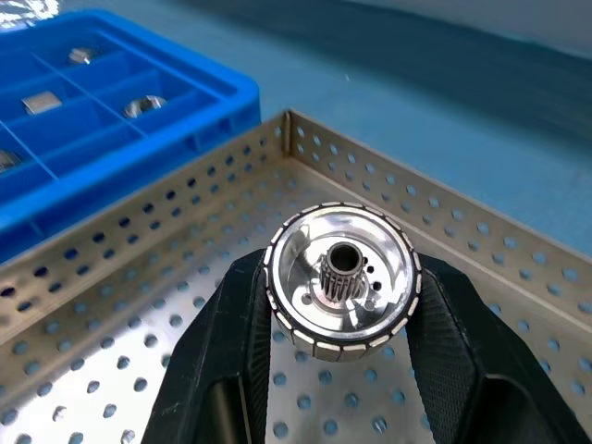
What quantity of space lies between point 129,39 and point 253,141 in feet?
0.588

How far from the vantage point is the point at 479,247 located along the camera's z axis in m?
0.209

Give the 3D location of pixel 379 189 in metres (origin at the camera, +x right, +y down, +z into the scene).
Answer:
(0.058, -0.022, 0.237)

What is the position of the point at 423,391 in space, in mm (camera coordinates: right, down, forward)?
(29, 36, 78)

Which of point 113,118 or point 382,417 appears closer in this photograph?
point 382,417

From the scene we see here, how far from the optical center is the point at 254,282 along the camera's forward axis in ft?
0.261

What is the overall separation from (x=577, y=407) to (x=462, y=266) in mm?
82

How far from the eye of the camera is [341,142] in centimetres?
24.1

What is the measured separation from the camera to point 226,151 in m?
0.237

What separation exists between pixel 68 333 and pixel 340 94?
296 millimetres

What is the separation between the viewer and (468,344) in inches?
2.42

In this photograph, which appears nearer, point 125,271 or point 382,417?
point 382,417

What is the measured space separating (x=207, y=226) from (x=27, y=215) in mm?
100

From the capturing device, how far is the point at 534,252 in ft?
0.627

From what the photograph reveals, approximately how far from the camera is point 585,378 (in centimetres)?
17.5

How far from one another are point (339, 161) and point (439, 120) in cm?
13.1

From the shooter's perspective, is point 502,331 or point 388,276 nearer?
point 502,331

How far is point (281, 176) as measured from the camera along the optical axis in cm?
27.4

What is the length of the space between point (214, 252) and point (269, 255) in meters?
0.145

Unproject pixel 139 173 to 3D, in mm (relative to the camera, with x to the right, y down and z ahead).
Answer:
(-83, -28, 201)

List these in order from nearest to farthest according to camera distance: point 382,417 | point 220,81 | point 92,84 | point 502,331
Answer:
point 502,331 → point 382,417 → point 220,81 → point 92,84

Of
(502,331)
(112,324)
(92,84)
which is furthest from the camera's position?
(92,84)

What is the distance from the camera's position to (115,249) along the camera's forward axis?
207 millimetres
